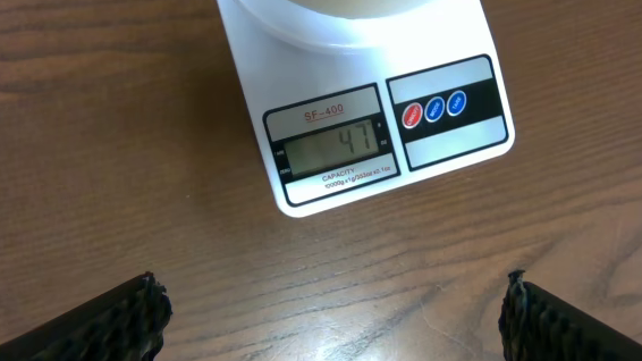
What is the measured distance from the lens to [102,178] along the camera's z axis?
0.701 feet

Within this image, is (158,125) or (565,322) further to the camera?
(158,125)

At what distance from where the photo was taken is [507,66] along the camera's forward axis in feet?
0.78

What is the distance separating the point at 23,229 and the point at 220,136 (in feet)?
0.39

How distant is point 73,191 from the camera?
0.21 m

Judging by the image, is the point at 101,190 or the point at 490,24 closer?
the point at 101,190

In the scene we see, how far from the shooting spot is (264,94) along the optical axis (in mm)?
202

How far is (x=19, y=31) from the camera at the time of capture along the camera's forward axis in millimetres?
215

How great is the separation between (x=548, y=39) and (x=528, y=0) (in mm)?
30

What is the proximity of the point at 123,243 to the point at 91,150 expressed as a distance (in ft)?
0.18

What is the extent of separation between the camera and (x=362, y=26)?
19.4 centimetres

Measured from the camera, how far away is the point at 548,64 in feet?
0.79

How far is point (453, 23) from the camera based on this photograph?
212 millimetres

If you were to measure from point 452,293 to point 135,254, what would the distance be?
0.19 m

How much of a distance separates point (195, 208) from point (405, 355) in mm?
152

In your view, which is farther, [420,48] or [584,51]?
[584,51]

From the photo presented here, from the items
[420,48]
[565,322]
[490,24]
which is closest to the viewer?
[565,322]

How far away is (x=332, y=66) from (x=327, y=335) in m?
0.15

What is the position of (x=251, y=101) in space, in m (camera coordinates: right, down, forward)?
(-0.038, -0.043, 0.201)

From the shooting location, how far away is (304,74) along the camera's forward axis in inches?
8.00

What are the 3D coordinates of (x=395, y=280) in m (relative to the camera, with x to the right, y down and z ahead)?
(0.045, 0.061, 0.223)

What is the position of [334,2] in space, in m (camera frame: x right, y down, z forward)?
(0.005, -0.072, 0.147)

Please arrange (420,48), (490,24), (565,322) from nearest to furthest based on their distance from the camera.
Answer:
(565,322)
(420,48)
(490,24)
